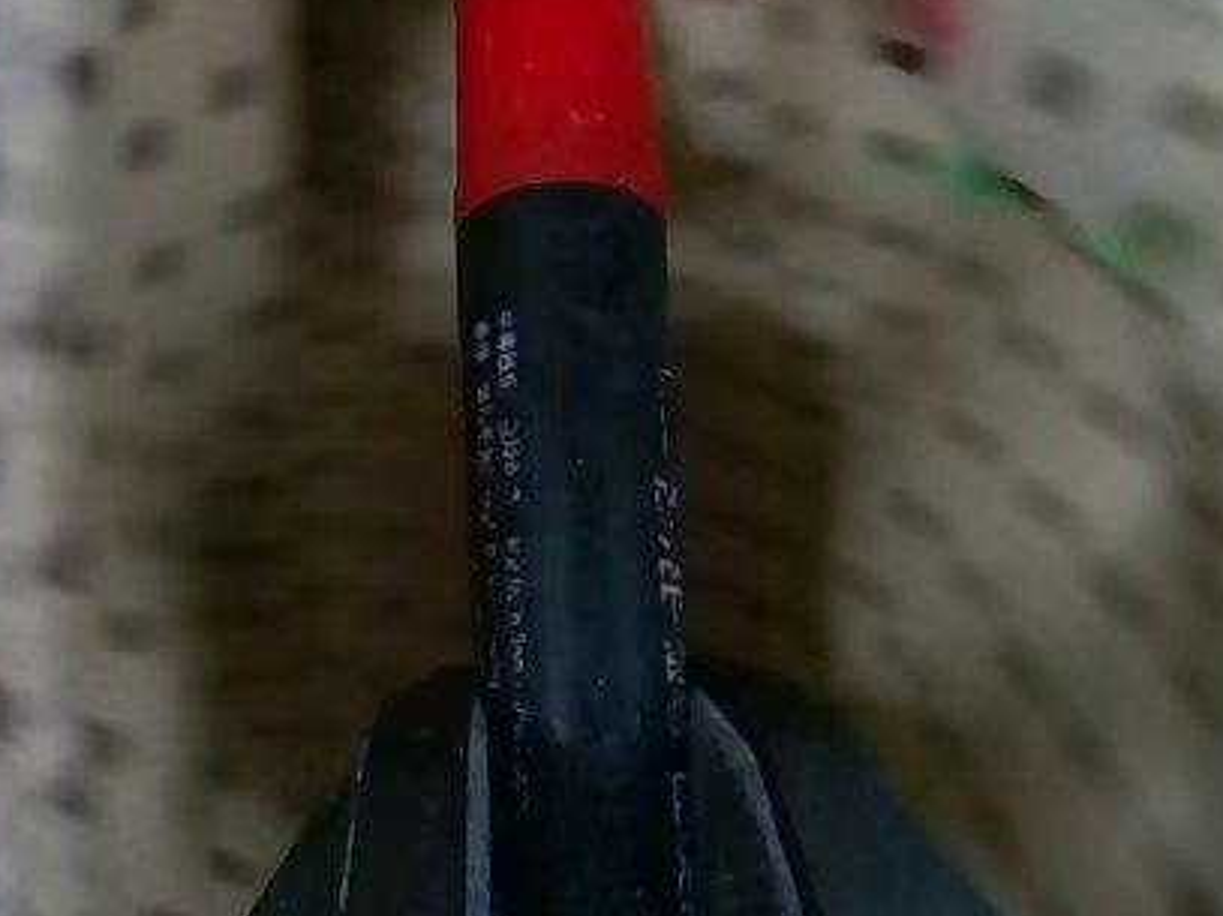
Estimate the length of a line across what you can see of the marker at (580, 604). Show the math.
Actual size: about 1.6 cm
Edge pixels: (476, 611), (683, 599)
Size in pixels = sqrt((683 - 476)^2 + (611 - 599)^2) = 207 px
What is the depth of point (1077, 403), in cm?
10.9
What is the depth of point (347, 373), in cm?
11.1
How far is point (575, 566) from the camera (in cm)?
8.7
